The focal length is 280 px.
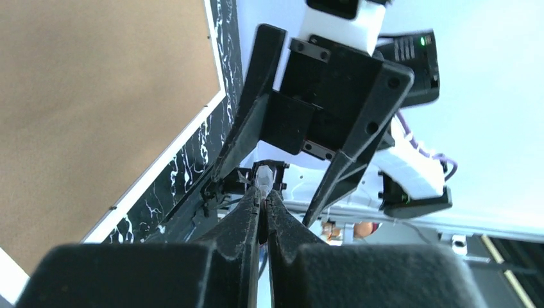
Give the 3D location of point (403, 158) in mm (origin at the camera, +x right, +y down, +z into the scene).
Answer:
(195, 2, 394)

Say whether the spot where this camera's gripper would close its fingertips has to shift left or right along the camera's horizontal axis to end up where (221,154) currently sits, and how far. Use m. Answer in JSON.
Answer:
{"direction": "left", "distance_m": 0.030}

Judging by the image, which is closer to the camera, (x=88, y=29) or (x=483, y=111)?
(x=88, y=29)

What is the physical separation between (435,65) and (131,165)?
1.066ft

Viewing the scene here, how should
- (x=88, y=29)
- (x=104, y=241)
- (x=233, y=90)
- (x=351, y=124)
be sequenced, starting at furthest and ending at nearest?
1. (x=233, y=90)
2. (x=104, y=241)
3. (x=88, y=29)
4. (x=351, y=124)

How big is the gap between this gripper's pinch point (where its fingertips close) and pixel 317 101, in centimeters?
10.6

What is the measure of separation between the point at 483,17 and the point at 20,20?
80.0 cm

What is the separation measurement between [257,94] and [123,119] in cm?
17.3

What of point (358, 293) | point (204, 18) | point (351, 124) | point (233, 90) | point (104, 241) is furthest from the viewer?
point (233, 90)

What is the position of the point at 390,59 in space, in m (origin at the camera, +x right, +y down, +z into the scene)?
(0.112, -0.089, 0.251)

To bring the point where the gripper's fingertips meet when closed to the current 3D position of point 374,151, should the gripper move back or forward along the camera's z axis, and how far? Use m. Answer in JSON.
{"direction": "forward", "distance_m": 0.068}

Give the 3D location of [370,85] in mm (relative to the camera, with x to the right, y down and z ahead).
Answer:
(75, -52, 200)

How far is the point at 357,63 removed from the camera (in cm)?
19.8

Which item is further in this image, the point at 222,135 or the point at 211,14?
the point at 222,135

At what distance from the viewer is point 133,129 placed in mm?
316

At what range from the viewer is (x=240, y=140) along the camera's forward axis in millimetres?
207

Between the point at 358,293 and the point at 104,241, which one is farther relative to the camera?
the point at 104,241

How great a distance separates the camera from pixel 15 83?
0.194 meters

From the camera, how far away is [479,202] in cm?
79.2

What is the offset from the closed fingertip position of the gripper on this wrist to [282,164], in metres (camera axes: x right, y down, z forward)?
(0.034, -0.002, 0.424)

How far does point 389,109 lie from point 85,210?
10.77 inches

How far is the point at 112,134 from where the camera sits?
0.936 ft

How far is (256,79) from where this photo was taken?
213mm

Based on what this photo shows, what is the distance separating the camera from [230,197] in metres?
0.645

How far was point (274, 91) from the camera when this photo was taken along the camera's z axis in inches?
9.30

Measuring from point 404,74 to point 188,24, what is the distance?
13.69 inches
